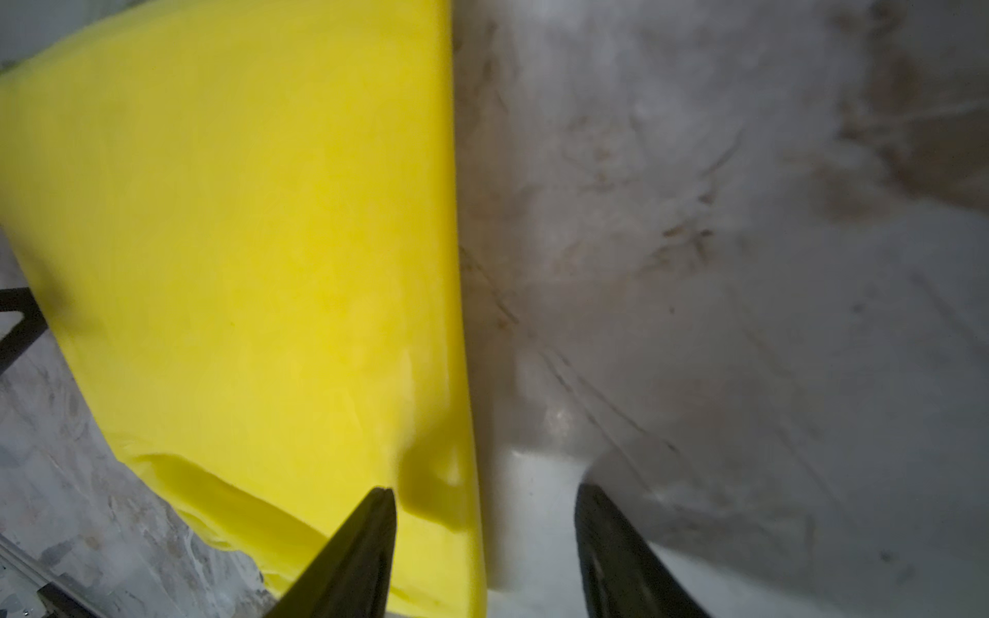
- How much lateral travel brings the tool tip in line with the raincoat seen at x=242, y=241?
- left: 7cm
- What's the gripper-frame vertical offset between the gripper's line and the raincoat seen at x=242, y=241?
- up: 6cm
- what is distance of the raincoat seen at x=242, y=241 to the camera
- 10cm
